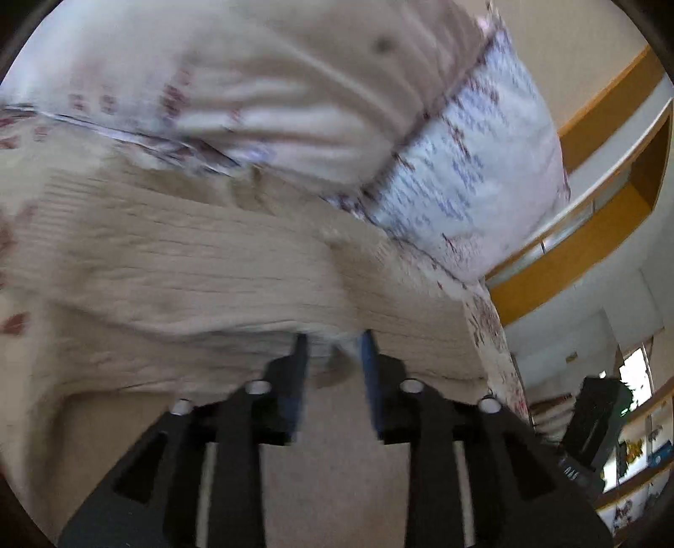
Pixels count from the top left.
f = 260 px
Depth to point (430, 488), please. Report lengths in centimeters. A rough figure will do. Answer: about 4 cm
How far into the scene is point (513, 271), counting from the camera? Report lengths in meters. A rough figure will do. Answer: about 1.48 m
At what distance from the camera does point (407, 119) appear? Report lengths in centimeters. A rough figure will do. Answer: about 24 cm
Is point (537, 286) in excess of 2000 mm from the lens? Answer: no
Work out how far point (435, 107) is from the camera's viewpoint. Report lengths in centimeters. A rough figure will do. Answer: about 26 cm
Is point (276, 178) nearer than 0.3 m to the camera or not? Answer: yes
